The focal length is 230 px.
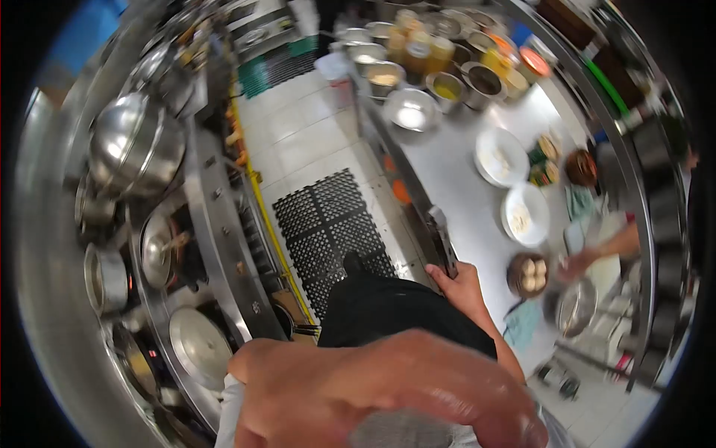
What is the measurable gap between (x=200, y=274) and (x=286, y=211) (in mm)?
891

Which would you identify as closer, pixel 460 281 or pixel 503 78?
pixel 460 281

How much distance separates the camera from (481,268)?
626 mm

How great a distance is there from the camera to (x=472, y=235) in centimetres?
64.3

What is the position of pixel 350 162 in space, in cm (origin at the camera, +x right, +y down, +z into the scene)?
(-4.3, -38.6, 152.4)

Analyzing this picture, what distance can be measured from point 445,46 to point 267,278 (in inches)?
64.34

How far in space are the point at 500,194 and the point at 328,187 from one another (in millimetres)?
1105

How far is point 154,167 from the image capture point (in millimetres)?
600

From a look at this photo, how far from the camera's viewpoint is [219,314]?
65.2 centimetres

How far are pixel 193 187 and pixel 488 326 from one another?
1013 mm

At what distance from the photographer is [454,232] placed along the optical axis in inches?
26.22

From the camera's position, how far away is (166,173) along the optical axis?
652 mm

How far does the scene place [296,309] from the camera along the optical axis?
122.9 cm

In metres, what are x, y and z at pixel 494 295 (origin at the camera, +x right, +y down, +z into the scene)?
(0.430, 0.239, 0.592)

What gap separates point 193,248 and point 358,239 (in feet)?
3.201

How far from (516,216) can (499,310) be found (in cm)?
30.1

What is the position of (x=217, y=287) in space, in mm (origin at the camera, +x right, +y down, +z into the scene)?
(-477, 236, 659)

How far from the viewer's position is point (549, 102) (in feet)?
2.112

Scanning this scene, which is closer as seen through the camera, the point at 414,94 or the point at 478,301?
the point at 478,301

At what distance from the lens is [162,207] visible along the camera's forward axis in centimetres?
74.6
